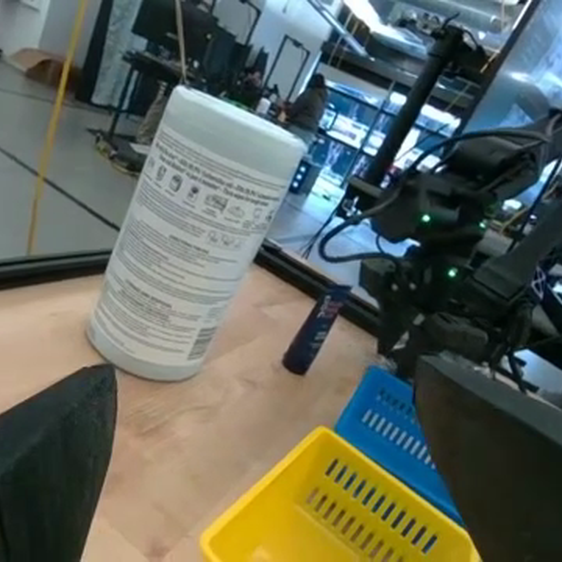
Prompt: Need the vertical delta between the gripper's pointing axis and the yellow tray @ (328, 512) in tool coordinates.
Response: Looks like 7.7 inches down.

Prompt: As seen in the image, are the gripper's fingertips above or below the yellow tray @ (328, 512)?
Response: In the image, the gripper's fingertips are above the yellow tray @ (328, 512).

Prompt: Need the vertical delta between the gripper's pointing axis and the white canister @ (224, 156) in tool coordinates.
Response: Looks like 0.9 inches up.

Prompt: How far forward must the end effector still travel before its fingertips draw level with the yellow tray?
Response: The yellow tray is 6.4 inches ahead.

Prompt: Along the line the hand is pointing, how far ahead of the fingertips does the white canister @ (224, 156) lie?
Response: I'd say 9.7 inches.

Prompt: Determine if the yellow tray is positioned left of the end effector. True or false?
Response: False

